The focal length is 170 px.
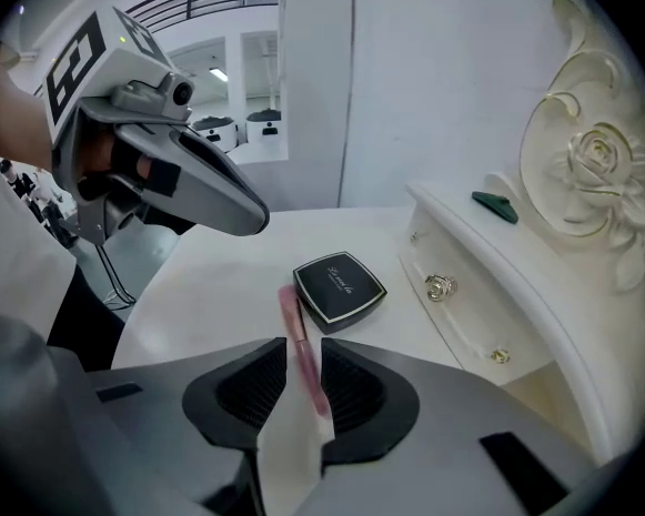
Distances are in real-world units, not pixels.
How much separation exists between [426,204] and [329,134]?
659 mm

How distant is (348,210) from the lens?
0.293 m

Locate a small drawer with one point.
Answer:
[459,303]

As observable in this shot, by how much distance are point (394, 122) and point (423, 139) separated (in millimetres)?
121

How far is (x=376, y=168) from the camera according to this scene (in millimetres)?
467

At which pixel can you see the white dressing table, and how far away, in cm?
(207, 293), 15.1 cm

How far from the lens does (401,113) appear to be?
1.030 ft

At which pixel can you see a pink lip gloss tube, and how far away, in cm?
(293, 315), 13.9 cm

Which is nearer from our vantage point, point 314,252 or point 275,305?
point 275,305

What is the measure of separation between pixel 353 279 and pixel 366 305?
0.028m

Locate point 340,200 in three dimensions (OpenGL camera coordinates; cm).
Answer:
(9.0, 28.5, -80.5)

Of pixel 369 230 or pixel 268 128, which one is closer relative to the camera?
pixel 369 230

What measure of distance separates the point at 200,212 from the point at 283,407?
5.31 inches

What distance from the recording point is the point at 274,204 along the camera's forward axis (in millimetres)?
760

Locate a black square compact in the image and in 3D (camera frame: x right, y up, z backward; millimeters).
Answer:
[339,289], at (14, -26, -141)

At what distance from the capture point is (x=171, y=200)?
0.223 feet

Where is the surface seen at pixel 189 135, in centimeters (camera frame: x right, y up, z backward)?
(-9.4, 8.9, -8.3)

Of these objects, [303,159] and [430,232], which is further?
[303,159]

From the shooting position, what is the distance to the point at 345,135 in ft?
1.997

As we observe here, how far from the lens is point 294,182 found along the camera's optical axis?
70.5 cm

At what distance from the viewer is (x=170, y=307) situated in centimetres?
13.3
